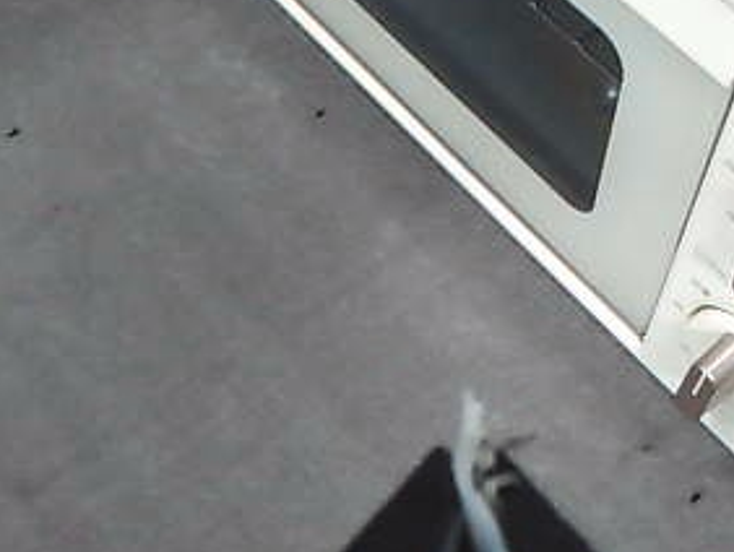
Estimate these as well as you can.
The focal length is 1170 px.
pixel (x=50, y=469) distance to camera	42.1 cm
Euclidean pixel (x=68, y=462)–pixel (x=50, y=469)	0.6 cm
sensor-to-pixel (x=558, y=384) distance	43.1 cm
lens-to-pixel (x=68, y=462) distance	42.2 cm
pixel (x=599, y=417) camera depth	42.4 cm
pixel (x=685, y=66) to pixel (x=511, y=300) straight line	17.5 cm
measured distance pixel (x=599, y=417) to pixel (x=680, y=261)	10.0 cm
